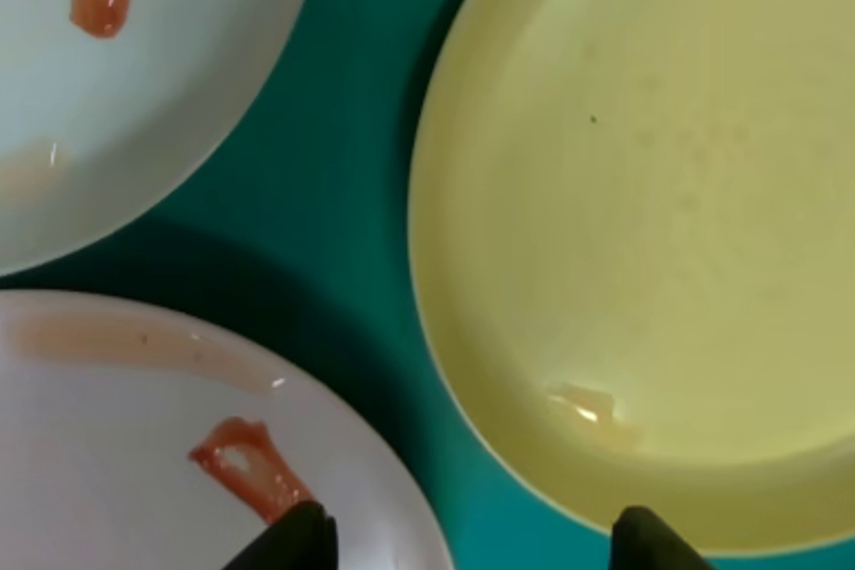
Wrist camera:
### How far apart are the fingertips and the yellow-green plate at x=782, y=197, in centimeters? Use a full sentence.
The distance separating the yellow-green plate at x=782, y=197 from the fingertips is 12.8 cm.

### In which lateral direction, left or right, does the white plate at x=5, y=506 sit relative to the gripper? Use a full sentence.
To center on the white plate at x=5, y=506, the arm must translate left.

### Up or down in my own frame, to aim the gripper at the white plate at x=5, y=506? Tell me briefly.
Move down.

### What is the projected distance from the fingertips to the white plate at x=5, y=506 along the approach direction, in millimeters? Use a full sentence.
The white plate at x=5, y=506 lies ahead of the gripper tips, along the gripper axis, by 68 mm.

